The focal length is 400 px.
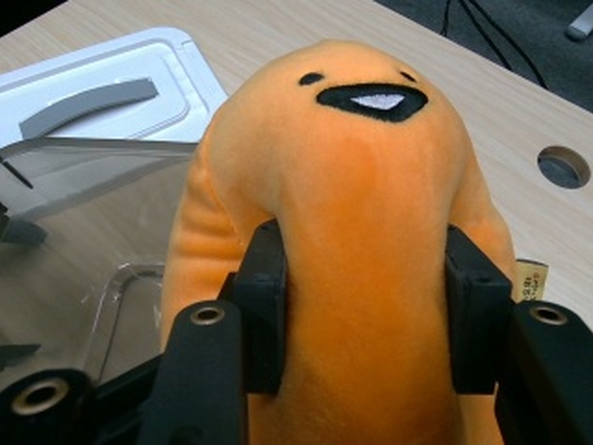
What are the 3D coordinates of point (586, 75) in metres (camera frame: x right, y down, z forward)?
(0.993, -0.505, 1.311)

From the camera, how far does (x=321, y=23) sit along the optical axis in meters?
0.462

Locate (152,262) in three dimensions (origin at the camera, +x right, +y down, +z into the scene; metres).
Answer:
(-0.115, 0.032, 0.331)

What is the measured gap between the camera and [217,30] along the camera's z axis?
45.6 cm

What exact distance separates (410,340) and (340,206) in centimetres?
2.9

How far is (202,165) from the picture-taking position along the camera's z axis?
11.5 cm

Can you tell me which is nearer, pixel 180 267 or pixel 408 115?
pixel 408 115

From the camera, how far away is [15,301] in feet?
1.051

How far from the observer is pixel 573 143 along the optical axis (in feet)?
1.247

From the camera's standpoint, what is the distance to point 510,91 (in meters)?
0.412

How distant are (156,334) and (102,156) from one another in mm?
142

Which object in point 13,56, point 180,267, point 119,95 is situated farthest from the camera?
point 13,56

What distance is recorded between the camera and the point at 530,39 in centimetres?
139.3

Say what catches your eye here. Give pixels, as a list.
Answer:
- cloth tag (529, 280)

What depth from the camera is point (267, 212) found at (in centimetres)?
9.6

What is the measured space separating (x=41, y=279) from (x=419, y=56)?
421 millimetres

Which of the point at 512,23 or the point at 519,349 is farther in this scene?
the point at 512,23
